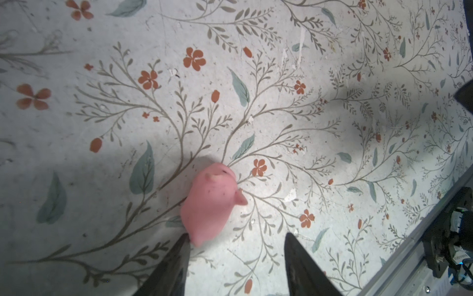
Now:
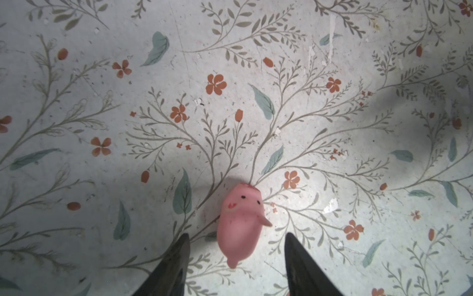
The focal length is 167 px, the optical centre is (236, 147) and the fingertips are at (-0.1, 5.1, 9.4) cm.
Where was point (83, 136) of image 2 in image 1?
[4, 78]
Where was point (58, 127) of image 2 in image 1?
out of view
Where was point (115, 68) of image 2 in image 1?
[70, 6]
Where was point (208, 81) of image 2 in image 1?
[186, 54]
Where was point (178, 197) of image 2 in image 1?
[137, 174]
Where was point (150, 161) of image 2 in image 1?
[105, 128]
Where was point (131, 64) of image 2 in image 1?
[94, 9]
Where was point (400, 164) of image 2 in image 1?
[343, 164]
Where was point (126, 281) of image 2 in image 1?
[49, 279]
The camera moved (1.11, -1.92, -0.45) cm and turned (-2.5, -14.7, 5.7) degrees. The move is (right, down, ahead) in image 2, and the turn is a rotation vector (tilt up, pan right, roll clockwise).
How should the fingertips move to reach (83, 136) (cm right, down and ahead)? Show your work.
In image 1: (4, 78)
Lens distortion: small, but non-square pixels can throw off triangulation
Depth ~ 11.7 cm
Right of the camera = (x - centre x) * depth / focal length = (83 - 236) * 11.7 / 167 = -10.7 cm
Down from the camera = (y - centre y) * depth / focal length = (136 - 147) * 11.7 / 167 = -0.8 cm
From the fingertips = (right, down, depth) - fingertips = (-10.7, -0.8, 11.7) - (-0.1, 5.1, 9.4) = (-10.6, -5.9, 2.3) cm
Between the fingers? no
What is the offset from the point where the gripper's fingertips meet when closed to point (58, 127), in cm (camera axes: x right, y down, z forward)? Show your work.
In image 1: out of view, so can't triangulate
Depth ~ 11.4 cm
Right of the camera ~ -12.3 cm
Down from the camera ~ -1.3 cm
From the fingertips = (right, down, depth) - fingertips = (-12.3, -1.3, 11.4) - (-0.1, 5.1, 9.4) = (-12.2, -6.4, 2.0) cm
Between the fingers? no
